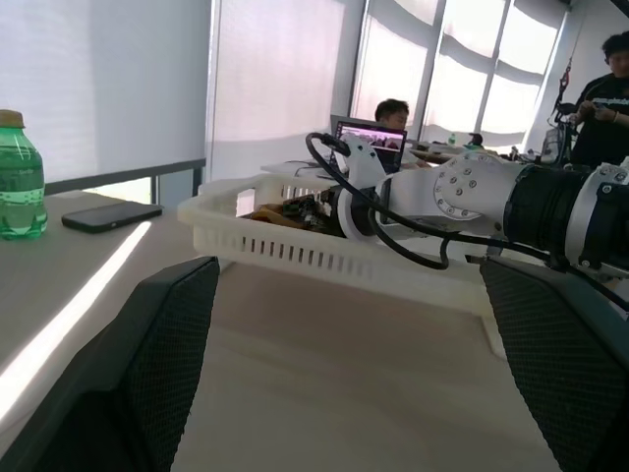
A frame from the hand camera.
**Question:** How far is the white basket @ x=296, y=247 from where the picture was taken? Give it in inches. No need to be exact.
**Answer:** 14 inches

**Question:** I want to know how far the point at x=167, y=309 is from the camera. Give it in inches. No need to be exact.
**Answer:** 3 inches

**Question:** Kindly provide the distance between the point at x=575, y=446 and the white basket @ x=296, y=247. Give it in inches. No need to be exact.
**Answer:** 11 inches

**Question:** How far apart are the point at x=529, y=267 and the point at x=439, y=195 in real space, point to point? Give it in inches. No need to be exact.
**Answer:** 9 inches

**Question:** Work out how far the point at x=529, y=267 is from the camera's viewpoint. Give it in inches. No need to be exact.
**Answer:** 3 inches

**Question:** Along the viewing direction, how far away is the point at x=28, y=224? Give it in inches. No need to be exact.
**Answer:** 20 inches

**Question:** Can you tell me which is farther away, the point at x=439, y=195 or the point at x=590, y=352?
**Answer:** the point at x=439, y=195

